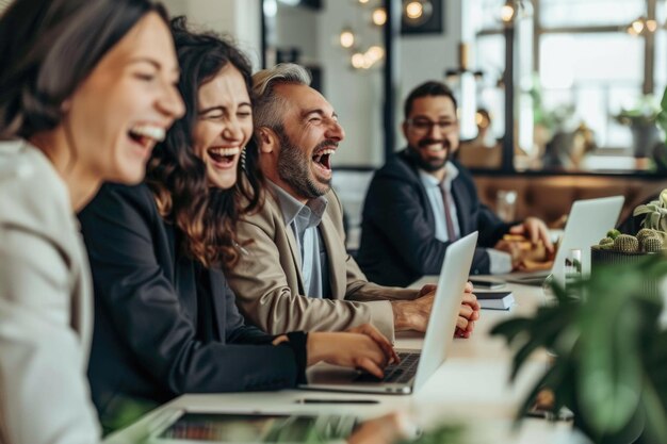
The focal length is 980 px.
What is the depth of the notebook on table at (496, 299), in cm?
269.9
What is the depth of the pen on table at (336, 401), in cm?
170.9
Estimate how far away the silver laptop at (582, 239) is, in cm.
306.6
